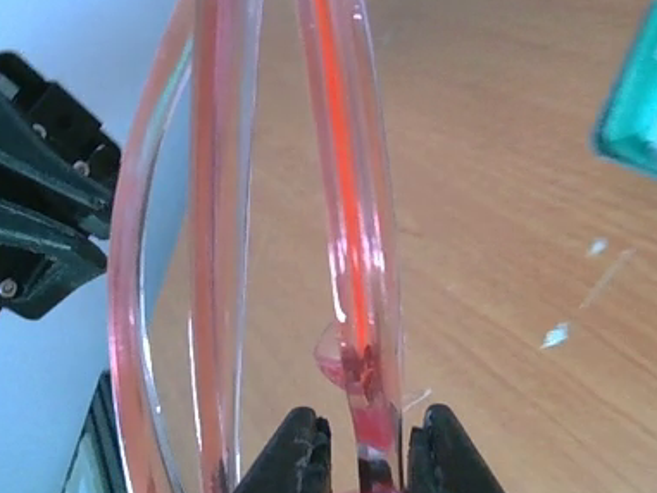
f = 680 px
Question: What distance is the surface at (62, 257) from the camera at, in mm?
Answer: The camera is 206mm from the surface at (62, 257).

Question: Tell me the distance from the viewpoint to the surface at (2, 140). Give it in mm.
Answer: Estimated at 217mm.

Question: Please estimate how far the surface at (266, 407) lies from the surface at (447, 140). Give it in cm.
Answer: It comes to 21.3cm.

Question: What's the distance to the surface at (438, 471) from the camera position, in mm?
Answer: Depth: 73mm.

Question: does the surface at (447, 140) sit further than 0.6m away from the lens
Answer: Nope.

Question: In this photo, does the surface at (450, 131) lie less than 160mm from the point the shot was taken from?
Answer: Nope.

